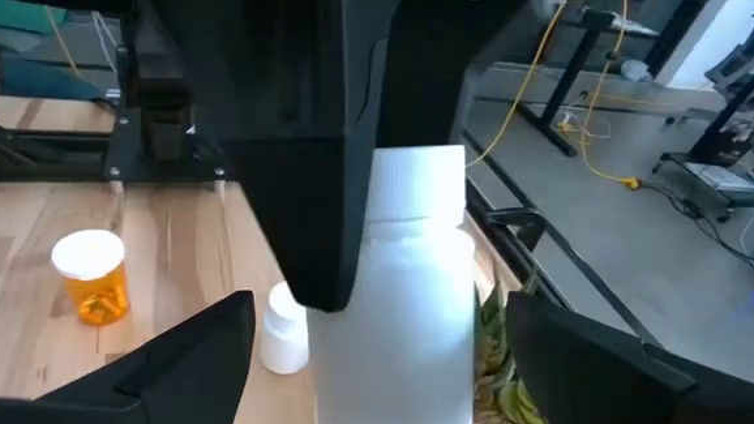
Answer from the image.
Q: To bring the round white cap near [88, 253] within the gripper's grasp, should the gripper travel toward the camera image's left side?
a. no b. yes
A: b. yes
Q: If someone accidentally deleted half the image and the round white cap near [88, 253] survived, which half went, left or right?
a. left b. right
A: b. right
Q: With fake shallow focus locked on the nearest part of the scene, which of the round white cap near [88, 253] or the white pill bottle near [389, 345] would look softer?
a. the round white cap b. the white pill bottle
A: a. the round white cap
